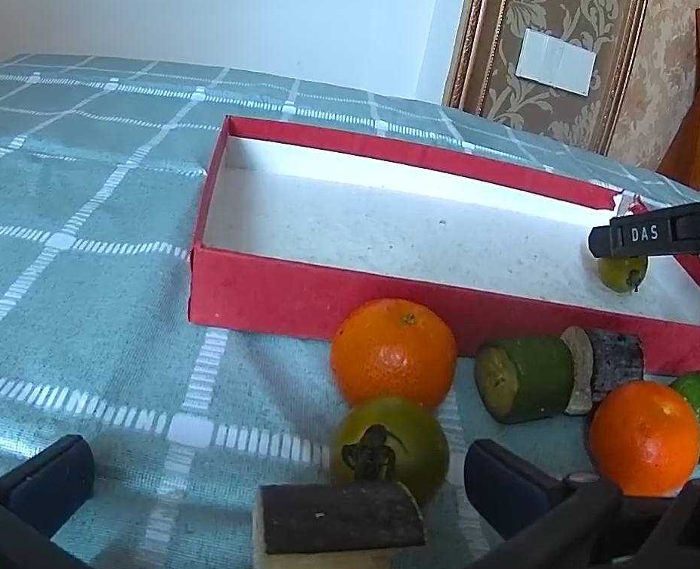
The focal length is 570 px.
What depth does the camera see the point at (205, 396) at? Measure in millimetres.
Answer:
Around 180 millimetres.
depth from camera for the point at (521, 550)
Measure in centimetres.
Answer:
Around 7 centimetres.
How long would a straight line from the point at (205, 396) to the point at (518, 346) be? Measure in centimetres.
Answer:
Around 11 centimetres.
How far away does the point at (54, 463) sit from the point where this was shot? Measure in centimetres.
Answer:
Around 11 centimetres.
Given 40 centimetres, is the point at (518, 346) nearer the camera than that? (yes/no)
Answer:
Yes.
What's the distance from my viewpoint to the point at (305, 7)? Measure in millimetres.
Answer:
Around 843 millimetres.
